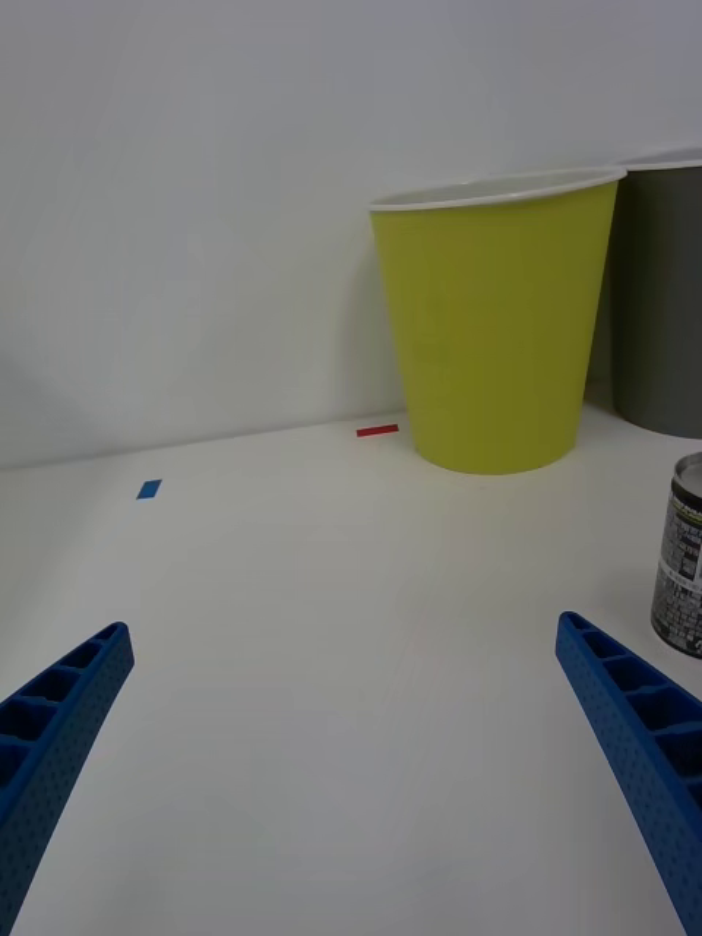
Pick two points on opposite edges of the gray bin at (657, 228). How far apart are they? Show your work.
Actual size ≈ 26.5 cm
Opposite edges: (655, 155), (655, 430)
Apparent size = 430 - 155 = 275 px
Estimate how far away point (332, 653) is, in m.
0.352
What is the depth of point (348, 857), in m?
0.239
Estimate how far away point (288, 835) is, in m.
0.252
